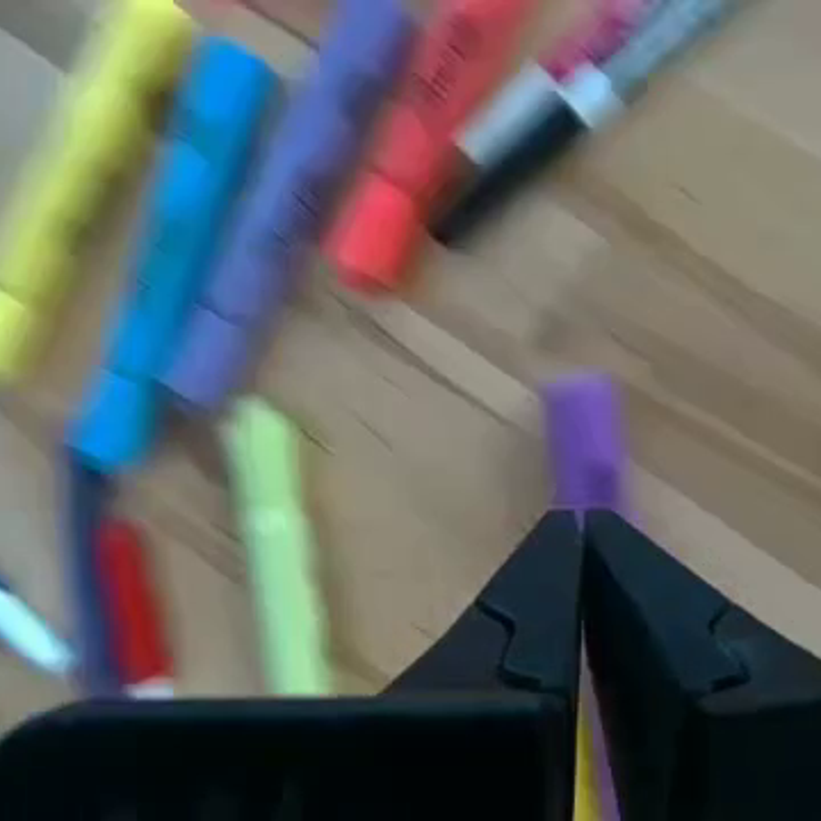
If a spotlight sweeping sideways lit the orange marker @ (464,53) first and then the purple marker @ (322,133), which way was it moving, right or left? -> Left.
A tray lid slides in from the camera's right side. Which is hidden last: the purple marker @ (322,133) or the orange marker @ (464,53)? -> The purple marker.
